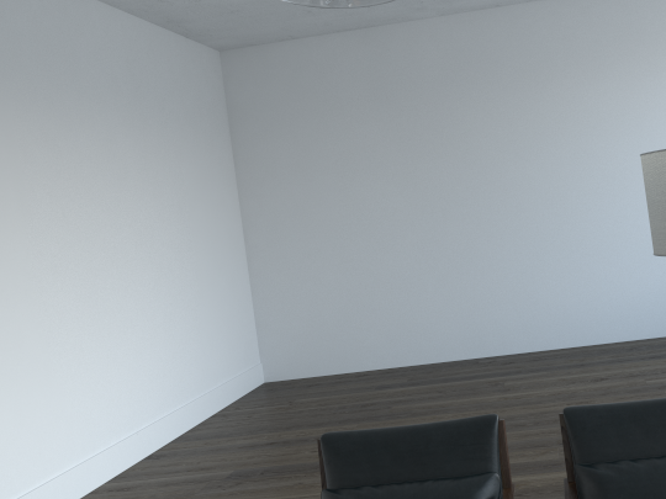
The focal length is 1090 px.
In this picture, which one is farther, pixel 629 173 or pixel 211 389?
pixel 629 173

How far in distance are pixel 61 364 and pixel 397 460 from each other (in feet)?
11.4

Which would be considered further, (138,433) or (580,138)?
(580,138)

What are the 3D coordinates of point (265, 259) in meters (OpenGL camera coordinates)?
(-0.64, -0.09, -10.59)

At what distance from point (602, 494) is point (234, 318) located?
22.5 ft

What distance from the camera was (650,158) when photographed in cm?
206

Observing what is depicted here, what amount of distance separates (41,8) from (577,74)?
5018 millimetres

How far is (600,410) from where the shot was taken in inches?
143

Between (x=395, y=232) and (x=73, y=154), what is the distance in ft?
12.8

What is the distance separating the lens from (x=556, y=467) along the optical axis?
5.70 metres

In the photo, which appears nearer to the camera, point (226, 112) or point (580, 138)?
point (580, 138)

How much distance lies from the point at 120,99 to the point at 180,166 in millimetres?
1195

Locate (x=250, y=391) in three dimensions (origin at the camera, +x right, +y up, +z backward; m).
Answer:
(-0.75, -1.30, -10.20)

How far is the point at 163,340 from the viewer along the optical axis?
829 centimetres

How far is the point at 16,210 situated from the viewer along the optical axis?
6.36 m

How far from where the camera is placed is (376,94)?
33.7 feet

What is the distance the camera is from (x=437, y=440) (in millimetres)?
3723

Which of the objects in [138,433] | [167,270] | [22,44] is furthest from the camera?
[167,270]

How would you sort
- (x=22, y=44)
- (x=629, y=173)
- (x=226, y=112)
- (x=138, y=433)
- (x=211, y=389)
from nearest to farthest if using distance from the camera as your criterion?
(x=22, y=44) < (x=138, y=433) < (x=211, y=389) < (x=629, y=173) < (x=226, y=112)

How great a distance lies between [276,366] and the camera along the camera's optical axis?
10616mm

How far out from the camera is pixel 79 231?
713cm

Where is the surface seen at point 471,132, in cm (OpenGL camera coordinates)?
(130, 109, -1012)

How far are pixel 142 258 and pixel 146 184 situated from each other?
606 mm
